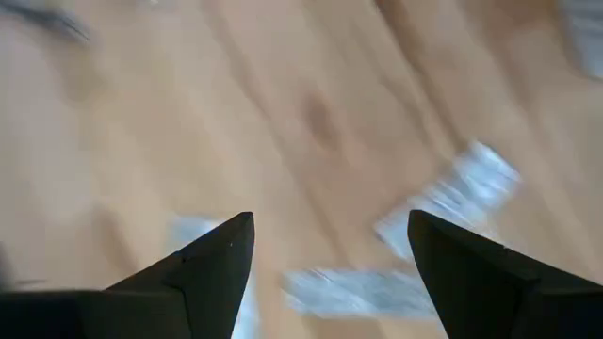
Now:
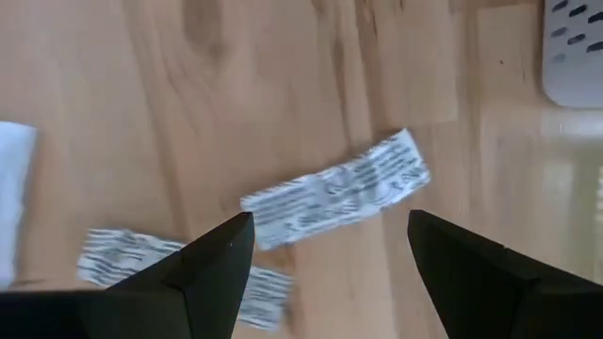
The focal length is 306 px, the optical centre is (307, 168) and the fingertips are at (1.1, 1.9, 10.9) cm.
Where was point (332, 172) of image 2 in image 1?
[432, 189]
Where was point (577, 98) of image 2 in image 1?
out of view
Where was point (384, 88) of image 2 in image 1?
[452, 117]
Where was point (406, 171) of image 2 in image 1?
[496, 176]
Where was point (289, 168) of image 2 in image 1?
[401, 192]
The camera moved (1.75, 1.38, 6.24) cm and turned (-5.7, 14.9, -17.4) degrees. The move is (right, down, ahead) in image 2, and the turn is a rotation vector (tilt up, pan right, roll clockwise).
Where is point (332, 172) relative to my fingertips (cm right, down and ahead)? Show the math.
Match in image 1: (432, 189)
Lens distortion: small
Without the rotation = (432, 189) rotated by (5.7, -14.9, 17.4) degrees = (340, 181)
Disparity in y = 181 - 172 = 9 px, too small to triangulate
Depth by eye ~ 13.7 cm
Right of the camera = (x - centre x) * depth / focal length = (332 - 307) * 13.7 / 306 = 1.1 cm
Down from the camera = (y - centre y) * depth / focal length = (172 - 168) * 13.7 / 306 = 0.2 cm
From the fingertips = (right, down, depth) - fingertips = (1.1, 0.2, 13.7) - (1.1, 1.9, 10.9) = (0.0, -1.7, 2.8) cm
Between the fingers? no
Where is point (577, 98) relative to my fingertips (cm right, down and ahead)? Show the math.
Match in image 1: out of view, so can't triangulate
Depth by eye ~ 14.1 cm
Right of the camera ~ 12.6 cm
Down from the camera ~ -3.3 cm
From the fingertips = (right, down, depth) - fingertips = (12.6, -3.3, 14.1) - (1.1, 1.9, 10.9) = (11.5, -5.2, 3.2) cm
Between the fingers? no
